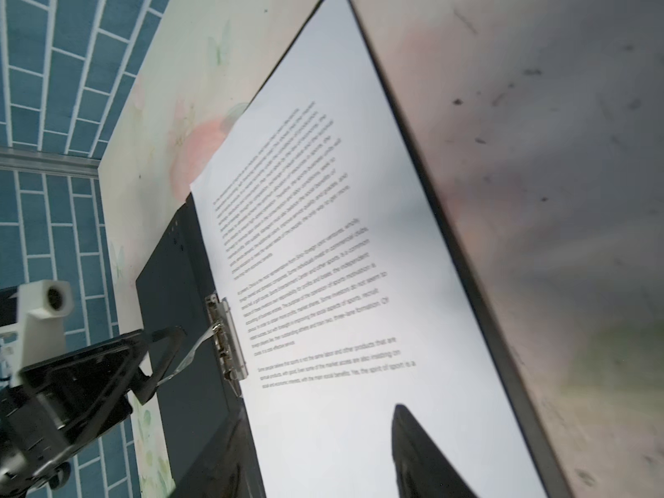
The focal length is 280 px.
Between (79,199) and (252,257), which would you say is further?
(79,199)

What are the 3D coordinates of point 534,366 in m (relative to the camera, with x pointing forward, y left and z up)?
(0.115, -0.080, -0.044)

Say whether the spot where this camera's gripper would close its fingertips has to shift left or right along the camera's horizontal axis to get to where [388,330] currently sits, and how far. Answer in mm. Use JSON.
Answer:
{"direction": "right", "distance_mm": 37}

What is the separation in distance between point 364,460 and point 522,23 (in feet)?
0.70

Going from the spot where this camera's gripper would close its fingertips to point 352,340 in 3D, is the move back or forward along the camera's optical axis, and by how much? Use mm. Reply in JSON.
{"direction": "forward", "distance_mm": 77}

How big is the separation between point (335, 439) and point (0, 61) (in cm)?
60.2

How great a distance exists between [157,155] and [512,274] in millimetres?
407

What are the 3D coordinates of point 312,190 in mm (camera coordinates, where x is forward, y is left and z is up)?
(184, 13, 35)

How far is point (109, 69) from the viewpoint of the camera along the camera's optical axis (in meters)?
0.41

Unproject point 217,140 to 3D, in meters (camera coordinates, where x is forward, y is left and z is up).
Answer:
(0.261, 0.110, 0.096)

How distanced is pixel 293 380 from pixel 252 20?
10.27 inches

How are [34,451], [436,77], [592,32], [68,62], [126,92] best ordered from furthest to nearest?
[126,92] → [68,62] → [34,451] → [436,77] → [592,32]

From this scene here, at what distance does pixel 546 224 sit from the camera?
0.11 metres

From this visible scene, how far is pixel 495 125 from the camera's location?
121 mm

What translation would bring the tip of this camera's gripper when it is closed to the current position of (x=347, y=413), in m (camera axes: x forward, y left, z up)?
(0.082, -0.016, -0.043)

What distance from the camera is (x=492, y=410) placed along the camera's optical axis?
0.12m

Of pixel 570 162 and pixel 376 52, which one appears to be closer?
pixel 570 162

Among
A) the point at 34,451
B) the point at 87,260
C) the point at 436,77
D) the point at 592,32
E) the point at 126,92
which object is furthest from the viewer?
the point at 87,260

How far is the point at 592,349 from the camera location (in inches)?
4.12

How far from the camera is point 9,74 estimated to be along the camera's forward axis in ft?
1.25

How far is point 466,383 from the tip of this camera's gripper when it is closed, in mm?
78

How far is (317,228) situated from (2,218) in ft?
2.31

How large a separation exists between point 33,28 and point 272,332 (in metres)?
0.47

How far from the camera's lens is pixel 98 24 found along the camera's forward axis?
349 mm

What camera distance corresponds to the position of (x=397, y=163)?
148 mm

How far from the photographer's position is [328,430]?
184 mm
